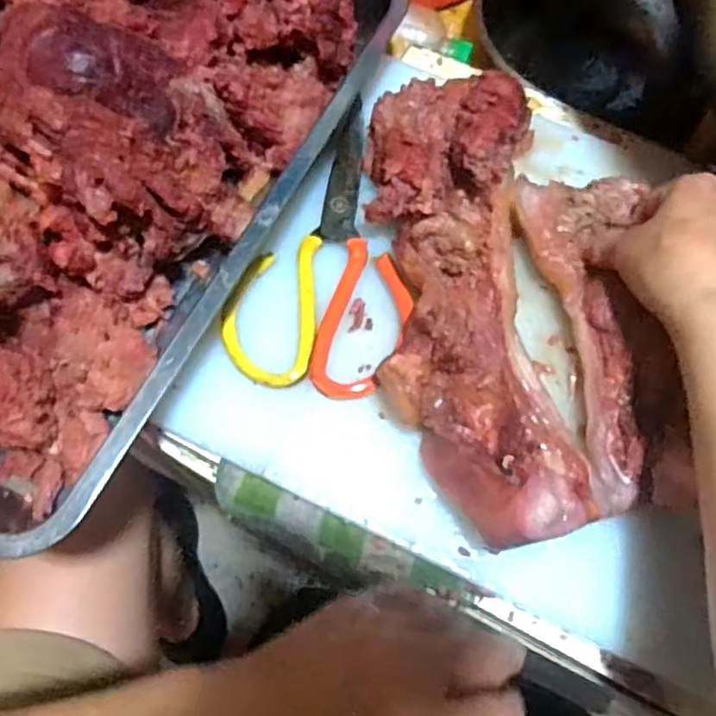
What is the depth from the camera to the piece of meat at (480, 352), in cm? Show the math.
Edge pixels: (507, 74), (495, 548)
Physical size parallel to the image plane ≈ 28.1 cm
Size in pixels = √((507 - 495)² + (548 - 74)²) = 474 px
Focal length ≈ 660 px
Distance = focal length · physical size / size in pixels = 660 · 28.1 / 474 = 39.1 cm
